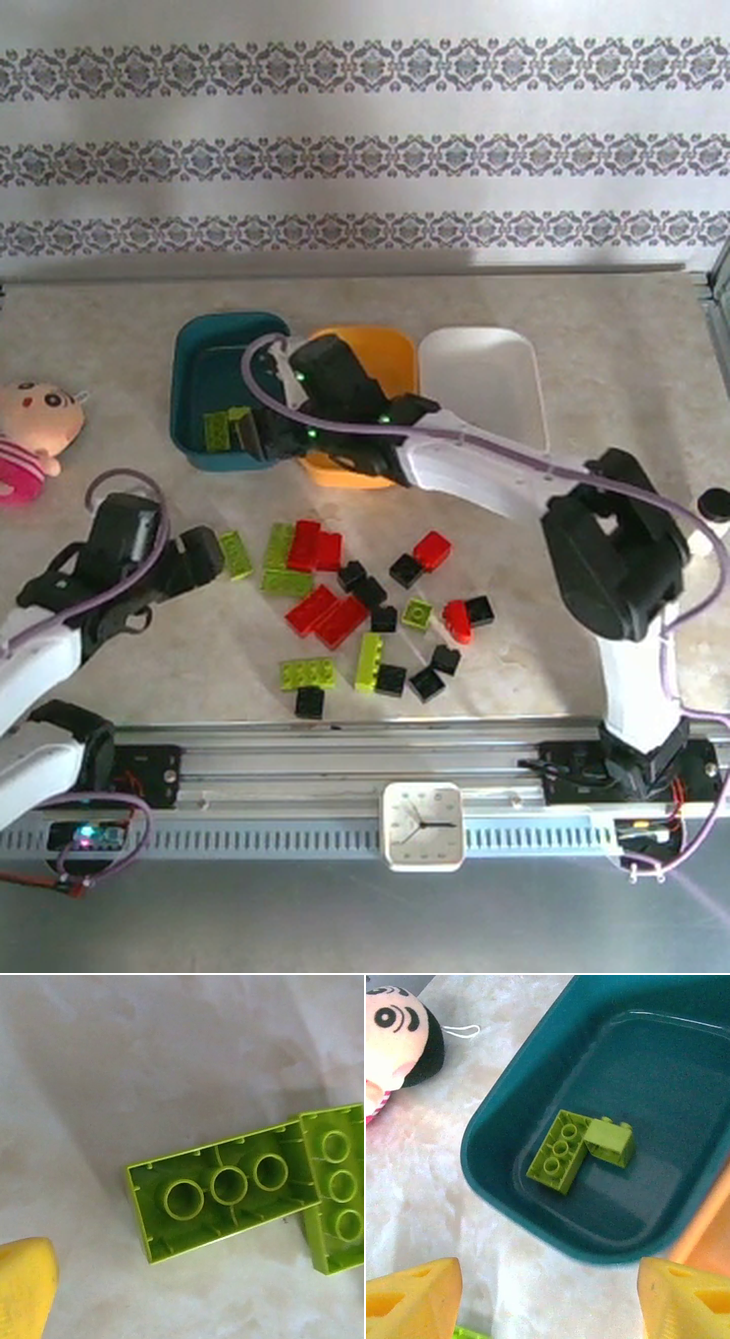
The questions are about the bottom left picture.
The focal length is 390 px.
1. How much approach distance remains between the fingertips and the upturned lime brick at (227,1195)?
0.040 metres
